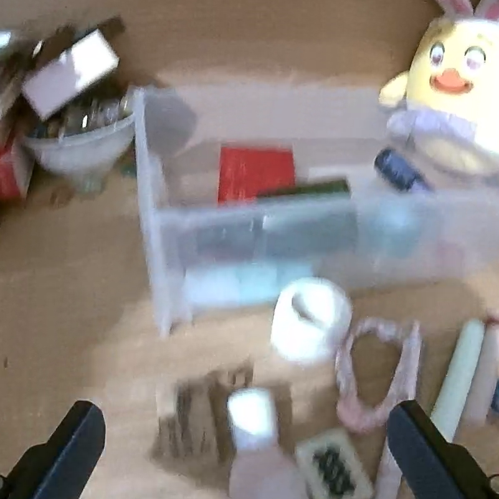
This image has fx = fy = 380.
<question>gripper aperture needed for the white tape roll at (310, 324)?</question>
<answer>Around 3.8 centimeters across.</answer>
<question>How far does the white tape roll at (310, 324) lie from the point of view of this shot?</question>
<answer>20.0 centimeters.</answer>
